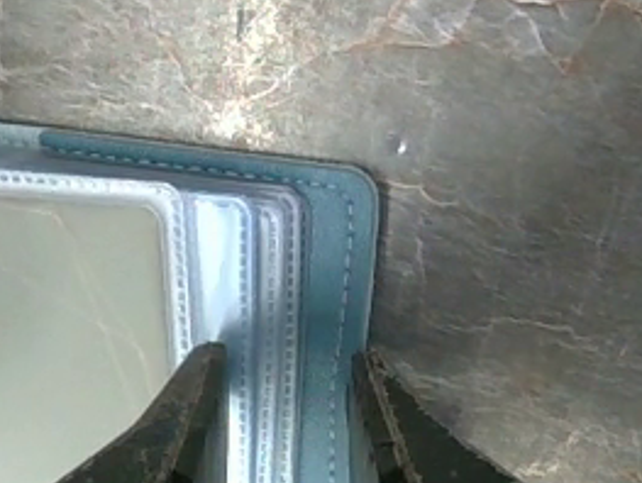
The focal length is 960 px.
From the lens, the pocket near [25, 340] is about 16.0 cm away.
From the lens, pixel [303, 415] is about 15.7 cm away.
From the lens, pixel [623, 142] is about 13.3 cm away.
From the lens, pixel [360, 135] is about 14.4 cm away.
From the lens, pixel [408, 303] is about 15.1 cm away.
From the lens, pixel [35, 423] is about 16.5 cm away.
